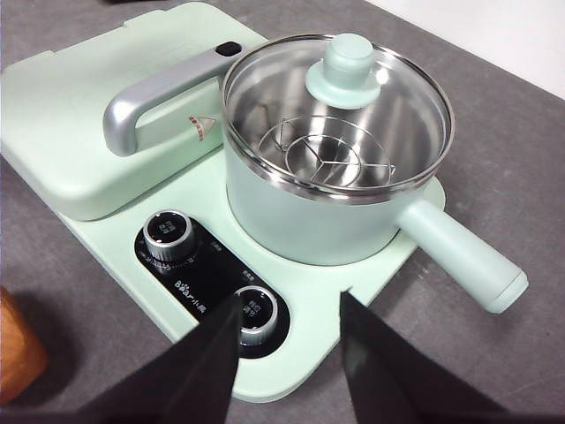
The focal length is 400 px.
What three-part shift, in the hand's frame, reaches the lid at column 369, row 140? In centimeters, please.

Right 6.4 cm, up 0.9 cm, forward 21.4 cm

